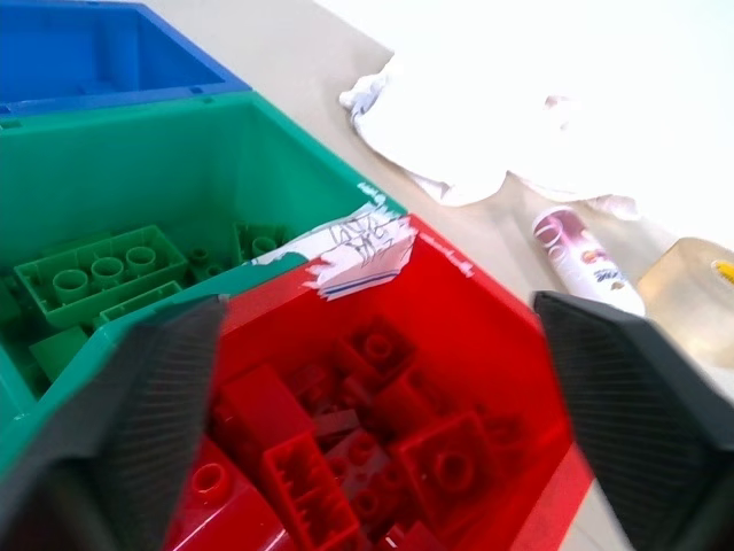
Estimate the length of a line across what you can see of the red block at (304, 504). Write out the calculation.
True size: about 1.9 cm
Opposite edges: (281, 517), (338, 487)
Size in the image = sqrt((338 - 281)^2 + (517 - 487)^2) = 64 px
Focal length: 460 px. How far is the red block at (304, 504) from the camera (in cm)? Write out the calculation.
Distance from the camera = focal length * true size / size in the image = 460 * 1.9 / 64 = 13.7 cm
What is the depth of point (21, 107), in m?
0.180
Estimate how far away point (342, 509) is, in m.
0.136
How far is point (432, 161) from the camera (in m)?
0.370
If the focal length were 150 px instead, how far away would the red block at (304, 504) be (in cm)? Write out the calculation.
Distance from the camera = focal length * true size / size in the image = 150 * 1.9 / 64 = 4.5 cm
